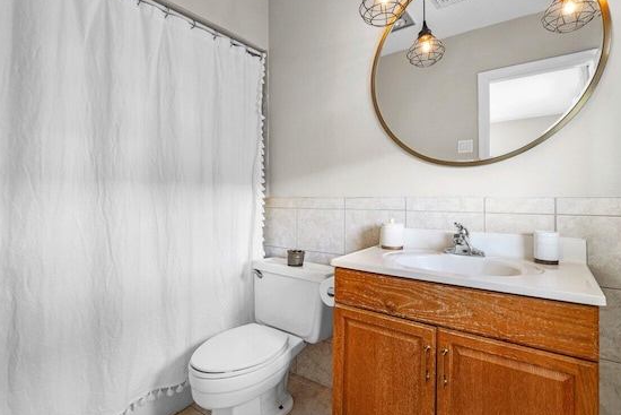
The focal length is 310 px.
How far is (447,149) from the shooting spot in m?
1.41

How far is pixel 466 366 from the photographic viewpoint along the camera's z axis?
0.92 meters

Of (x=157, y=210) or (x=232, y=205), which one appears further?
(x=232, y=205)

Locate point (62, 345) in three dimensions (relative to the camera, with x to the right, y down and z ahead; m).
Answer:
(-0.97, 0.54, 1.20)

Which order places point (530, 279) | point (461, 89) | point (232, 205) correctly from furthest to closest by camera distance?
point (232, 205)
point (461, 89)
point (530, 279)

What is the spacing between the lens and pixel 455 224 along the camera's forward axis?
1.31 metres

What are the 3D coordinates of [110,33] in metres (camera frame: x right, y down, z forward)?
(-0.86, -0.75, 1.32)

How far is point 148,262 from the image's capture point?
1.45 meters

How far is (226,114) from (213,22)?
505 mm

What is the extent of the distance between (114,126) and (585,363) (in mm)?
1802

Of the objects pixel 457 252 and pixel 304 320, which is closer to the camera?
pixel 457 252

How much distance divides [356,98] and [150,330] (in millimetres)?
1570

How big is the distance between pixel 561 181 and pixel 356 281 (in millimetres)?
881

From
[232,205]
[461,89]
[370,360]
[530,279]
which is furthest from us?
[232,205]

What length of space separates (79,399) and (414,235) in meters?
1.59

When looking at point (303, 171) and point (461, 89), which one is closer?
point (461, 89)

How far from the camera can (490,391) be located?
882 mm

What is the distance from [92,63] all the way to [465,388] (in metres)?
1.81

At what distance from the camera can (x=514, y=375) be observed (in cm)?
85

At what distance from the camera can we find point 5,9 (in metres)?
1.07

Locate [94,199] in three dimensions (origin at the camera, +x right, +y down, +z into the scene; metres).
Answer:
(-0.90, -0.03, 1.28)

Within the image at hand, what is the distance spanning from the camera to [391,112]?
156cm

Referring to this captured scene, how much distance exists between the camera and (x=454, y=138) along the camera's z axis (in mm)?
1395
